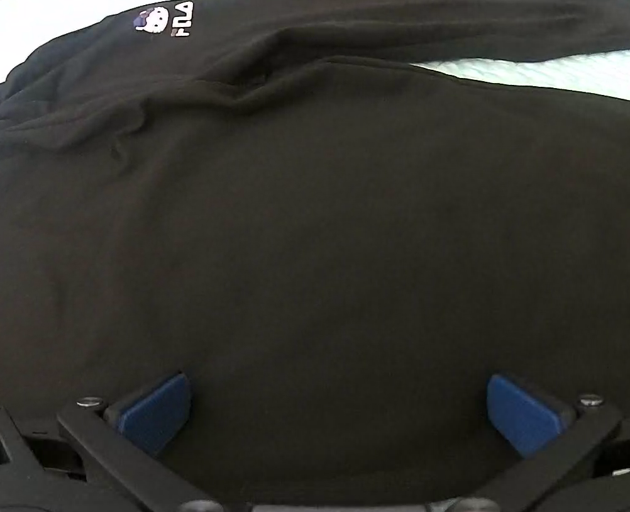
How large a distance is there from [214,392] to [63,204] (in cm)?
12.8

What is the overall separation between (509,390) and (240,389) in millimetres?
80

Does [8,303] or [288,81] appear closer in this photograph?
[8,303]

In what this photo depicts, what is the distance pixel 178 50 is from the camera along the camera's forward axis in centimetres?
32.2

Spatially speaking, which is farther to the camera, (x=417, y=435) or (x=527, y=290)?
(x=527, y=290)

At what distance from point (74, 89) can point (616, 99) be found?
0.375 m

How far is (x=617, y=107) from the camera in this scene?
23.4 cm

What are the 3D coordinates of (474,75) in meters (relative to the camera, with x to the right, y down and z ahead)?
(0.101, -0.116, 0.271)

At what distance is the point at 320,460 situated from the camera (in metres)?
0.122

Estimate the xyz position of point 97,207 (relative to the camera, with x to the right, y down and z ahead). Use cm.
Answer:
(-10.0, -2.2, 19.8)

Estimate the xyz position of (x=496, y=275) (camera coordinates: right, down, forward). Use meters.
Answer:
(0.066, 0.007, 0.162)

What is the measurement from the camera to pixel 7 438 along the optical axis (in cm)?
7.3

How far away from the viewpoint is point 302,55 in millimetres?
245

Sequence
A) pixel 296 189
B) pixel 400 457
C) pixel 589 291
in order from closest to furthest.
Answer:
pixel 400 457 → pixel 589 291 → pixel 296 189

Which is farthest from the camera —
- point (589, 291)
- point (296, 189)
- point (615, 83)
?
point (615, 83)

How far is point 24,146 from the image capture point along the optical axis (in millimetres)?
225

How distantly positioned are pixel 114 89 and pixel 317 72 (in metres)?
0.148

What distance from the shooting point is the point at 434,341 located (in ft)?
0.480

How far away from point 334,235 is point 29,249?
0.137 m

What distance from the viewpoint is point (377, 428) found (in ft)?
0.420

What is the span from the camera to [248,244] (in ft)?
0.585

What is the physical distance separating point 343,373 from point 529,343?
63 millimetres

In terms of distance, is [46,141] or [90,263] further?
[46,141]
